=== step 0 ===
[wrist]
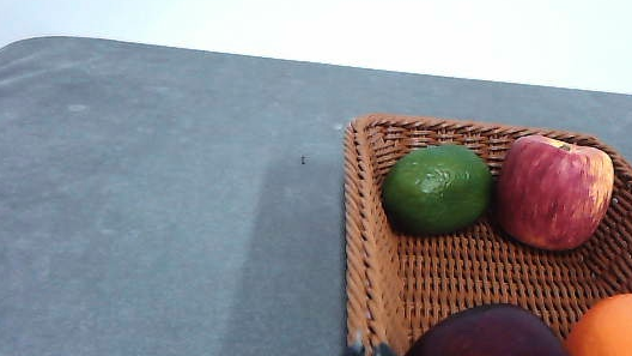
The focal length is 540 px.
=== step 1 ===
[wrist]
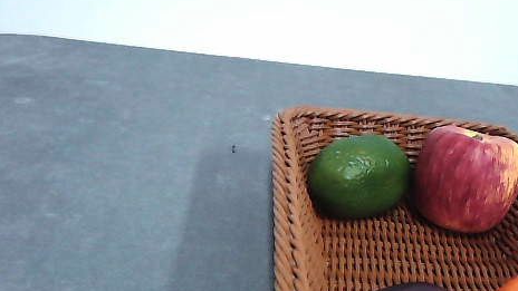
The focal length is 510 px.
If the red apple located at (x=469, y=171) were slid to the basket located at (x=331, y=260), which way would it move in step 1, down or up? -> down
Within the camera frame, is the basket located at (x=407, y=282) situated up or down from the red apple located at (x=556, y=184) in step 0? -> down
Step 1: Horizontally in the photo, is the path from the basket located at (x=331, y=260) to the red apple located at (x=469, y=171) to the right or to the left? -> right
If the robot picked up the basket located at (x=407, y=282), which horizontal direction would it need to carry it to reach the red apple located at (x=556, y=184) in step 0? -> right
